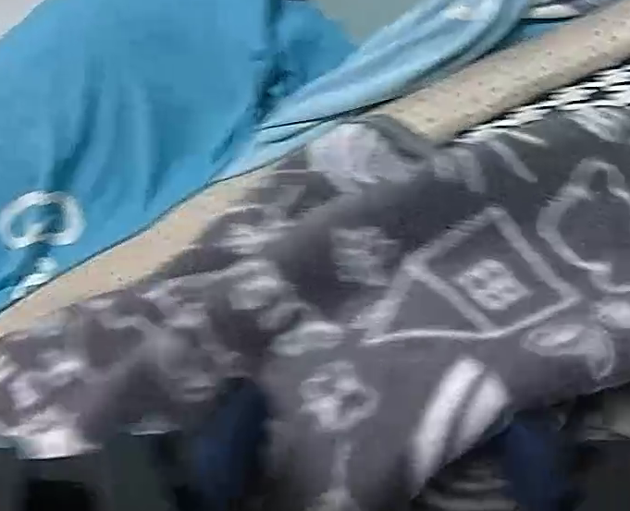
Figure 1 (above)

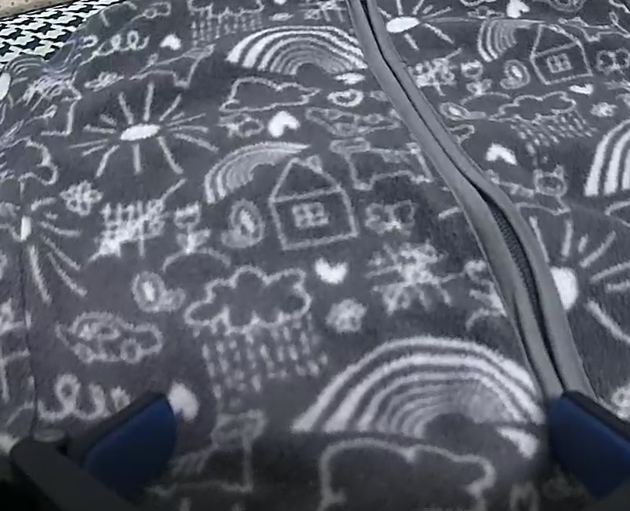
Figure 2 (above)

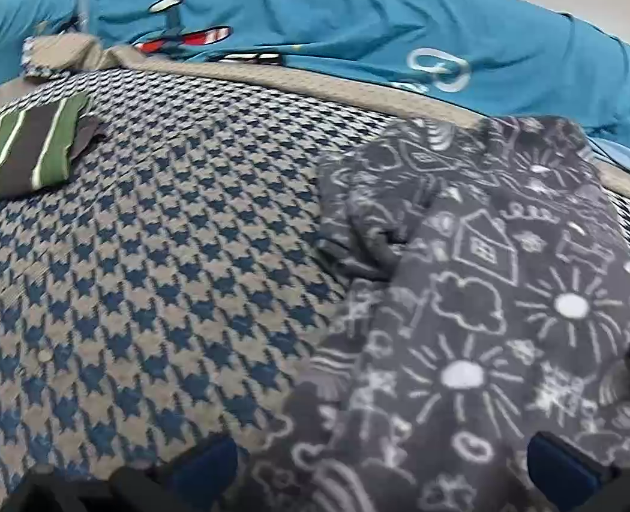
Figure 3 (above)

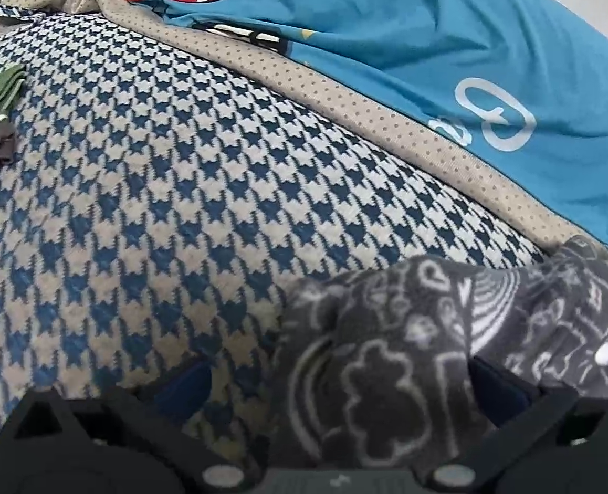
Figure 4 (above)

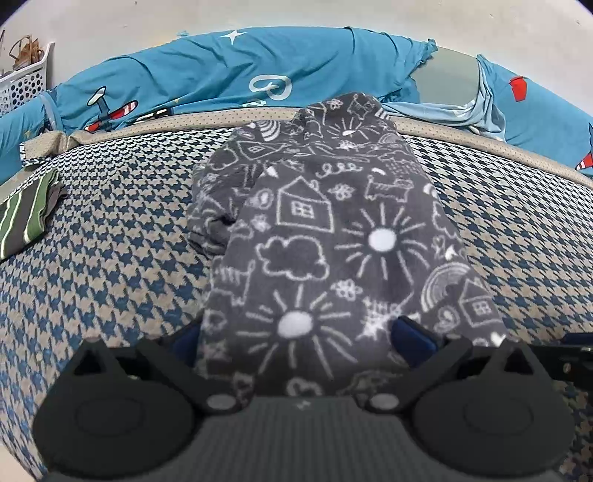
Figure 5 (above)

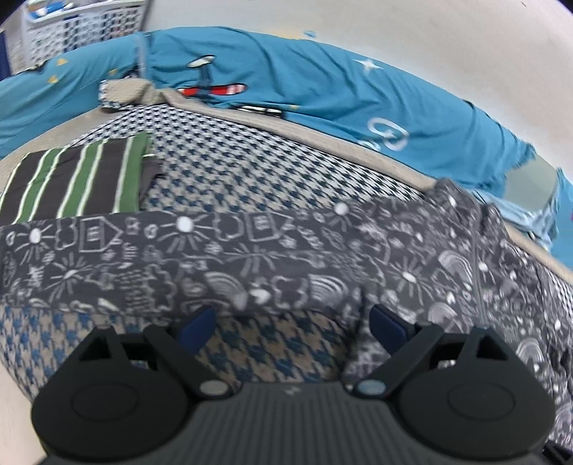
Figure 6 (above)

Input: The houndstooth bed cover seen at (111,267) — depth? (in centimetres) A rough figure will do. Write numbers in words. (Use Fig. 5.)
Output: Twenty centimetres
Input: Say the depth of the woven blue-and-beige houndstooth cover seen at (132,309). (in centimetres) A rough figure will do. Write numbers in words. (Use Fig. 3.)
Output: Twenty-three centimetres
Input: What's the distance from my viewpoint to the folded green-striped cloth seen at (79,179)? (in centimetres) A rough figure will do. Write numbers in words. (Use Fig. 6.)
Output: Twenty-six centimetres
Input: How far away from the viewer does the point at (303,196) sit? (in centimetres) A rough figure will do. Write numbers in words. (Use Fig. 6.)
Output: Thirty-four centimetres
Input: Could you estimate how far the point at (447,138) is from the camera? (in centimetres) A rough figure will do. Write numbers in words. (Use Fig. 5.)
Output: Thirty-eight centimetres
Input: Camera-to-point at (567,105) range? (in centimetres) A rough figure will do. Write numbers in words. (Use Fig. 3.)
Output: Forty-three centimetres
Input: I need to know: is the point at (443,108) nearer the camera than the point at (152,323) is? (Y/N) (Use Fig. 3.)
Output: N
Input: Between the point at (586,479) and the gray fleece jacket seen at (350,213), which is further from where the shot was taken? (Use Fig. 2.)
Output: The gray fleece jacket seen at (350,213)
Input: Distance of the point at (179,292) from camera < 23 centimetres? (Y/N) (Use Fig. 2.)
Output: Y
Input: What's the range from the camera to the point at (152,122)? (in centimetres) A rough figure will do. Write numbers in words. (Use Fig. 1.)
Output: Forty-two centimetres
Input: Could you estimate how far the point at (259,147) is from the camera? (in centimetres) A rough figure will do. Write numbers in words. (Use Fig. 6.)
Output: Forty centimetres
